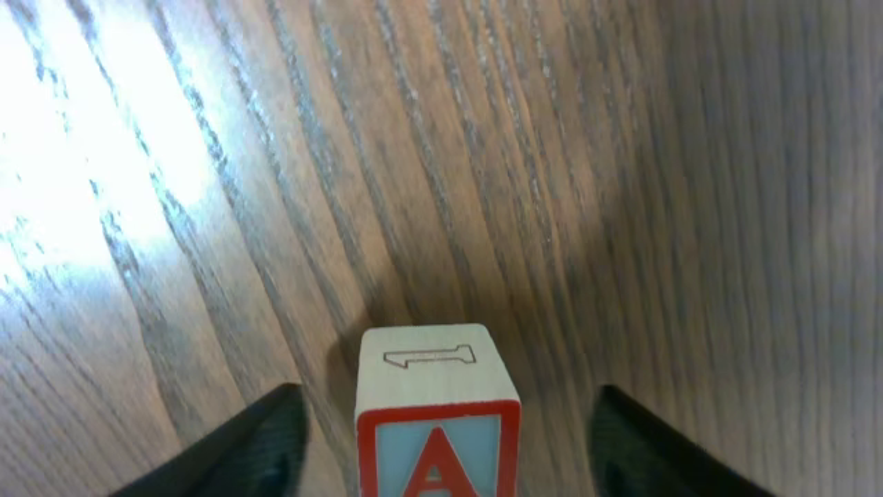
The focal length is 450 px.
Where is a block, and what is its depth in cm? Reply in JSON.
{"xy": [436, 395], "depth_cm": 8.1}
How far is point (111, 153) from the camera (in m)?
0.09
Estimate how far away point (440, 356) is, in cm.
9.3
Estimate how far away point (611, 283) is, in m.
0.11
